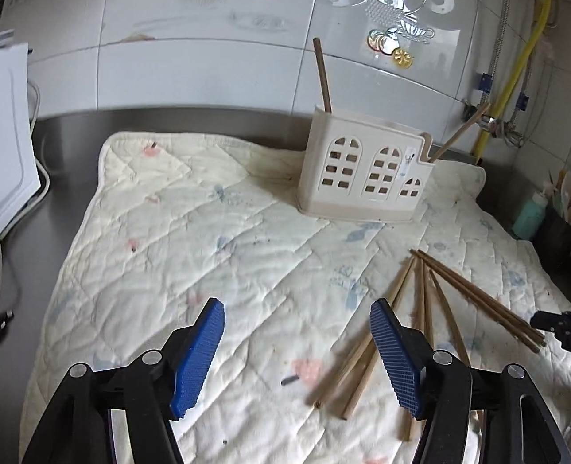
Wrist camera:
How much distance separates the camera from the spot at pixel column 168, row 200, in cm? That's 34.8 cm.
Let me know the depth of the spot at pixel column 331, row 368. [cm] It's roughly 19.4 cm from the lens.
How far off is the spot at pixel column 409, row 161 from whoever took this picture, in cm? Around 34.1 cm.
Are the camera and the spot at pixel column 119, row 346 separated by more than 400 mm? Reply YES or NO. NO
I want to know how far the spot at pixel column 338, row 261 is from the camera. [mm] Its depth is about 305 mm.
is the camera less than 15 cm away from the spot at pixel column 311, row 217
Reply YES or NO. NO
